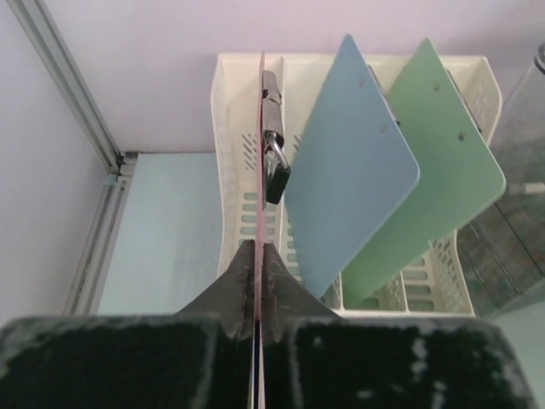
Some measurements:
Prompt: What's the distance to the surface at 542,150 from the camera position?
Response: About 37 centimeters

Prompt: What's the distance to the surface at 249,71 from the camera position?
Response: About 48 centimeters

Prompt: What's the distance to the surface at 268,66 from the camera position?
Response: About 47 centimeters

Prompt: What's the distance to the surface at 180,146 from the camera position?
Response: About 73 centimeters

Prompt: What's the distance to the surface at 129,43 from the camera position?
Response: About 55 centimeters

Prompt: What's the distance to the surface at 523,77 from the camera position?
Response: About 37 centimeters

